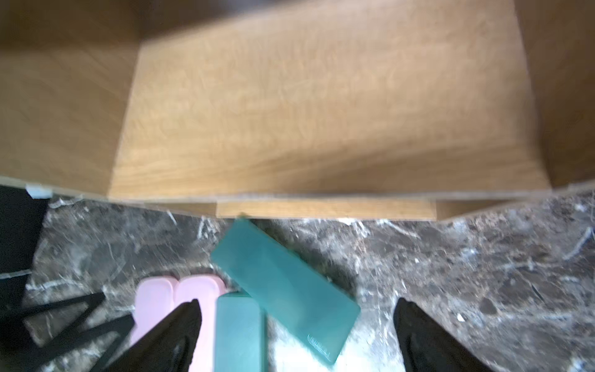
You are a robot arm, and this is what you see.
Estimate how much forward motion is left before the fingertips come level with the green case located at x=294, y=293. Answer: about 111 millimetres
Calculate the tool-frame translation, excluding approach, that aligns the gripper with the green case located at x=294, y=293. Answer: left: 1 millimetre / down: 130 millimetres
